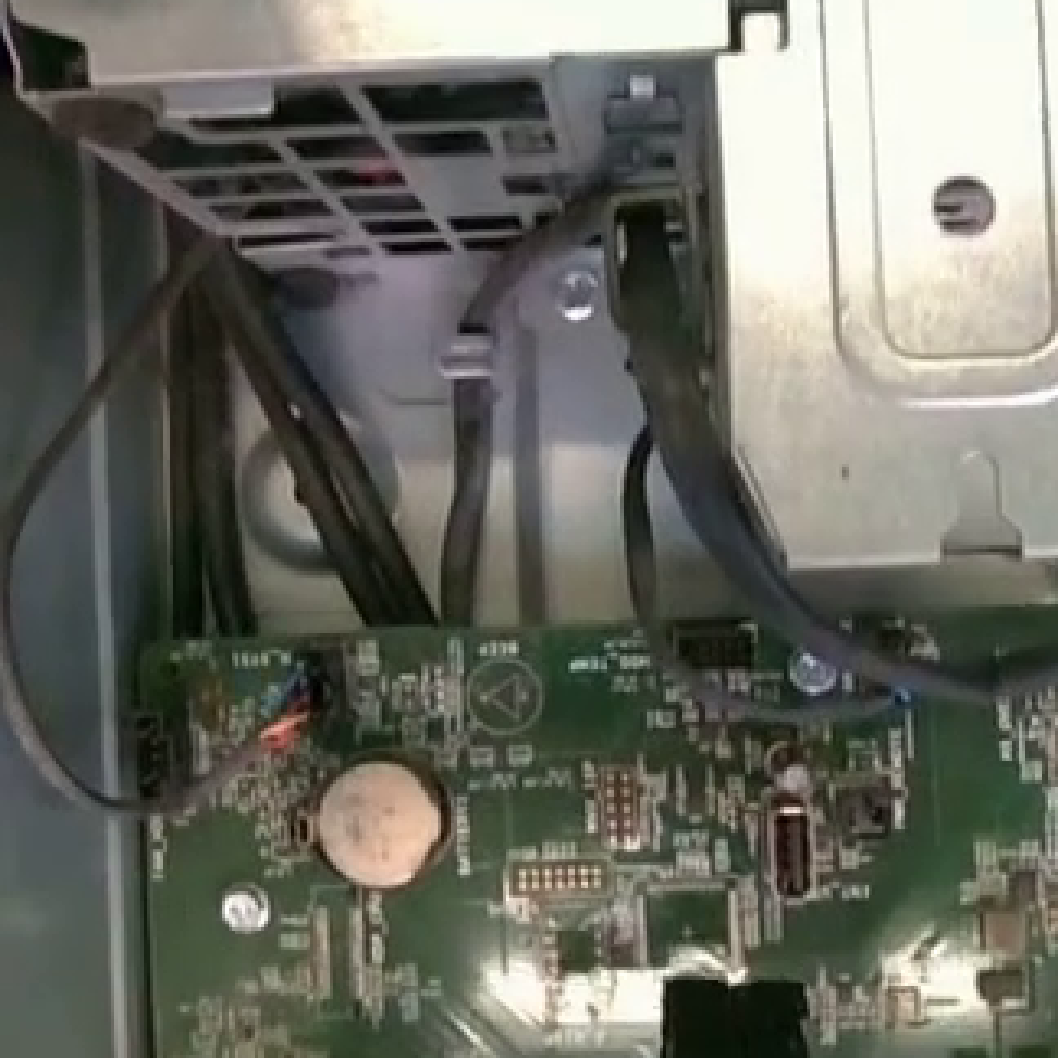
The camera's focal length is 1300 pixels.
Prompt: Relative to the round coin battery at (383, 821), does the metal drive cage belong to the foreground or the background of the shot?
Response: the foreground

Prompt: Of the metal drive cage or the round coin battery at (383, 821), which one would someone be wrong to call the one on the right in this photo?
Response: the round coin battery

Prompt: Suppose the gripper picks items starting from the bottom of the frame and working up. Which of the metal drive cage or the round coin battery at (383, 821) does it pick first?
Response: the round coin battery

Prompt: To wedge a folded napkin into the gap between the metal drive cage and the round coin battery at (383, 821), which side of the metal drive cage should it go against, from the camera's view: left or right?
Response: left

